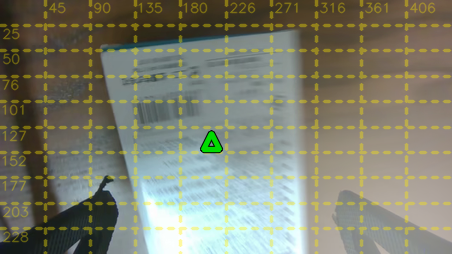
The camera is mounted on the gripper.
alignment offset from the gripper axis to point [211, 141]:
left by 0.5 centimetres, up by 2.6 centimetres
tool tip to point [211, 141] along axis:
1.2 centimetres
